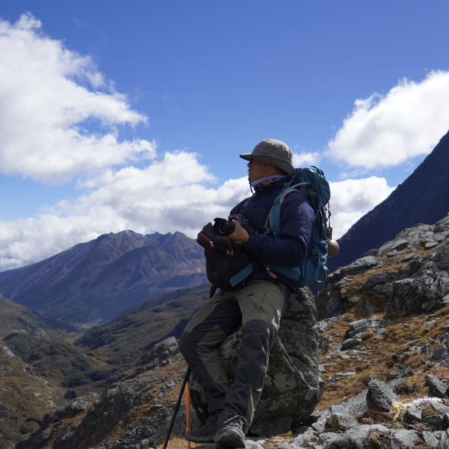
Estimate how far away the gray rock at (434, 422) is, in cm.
493.0
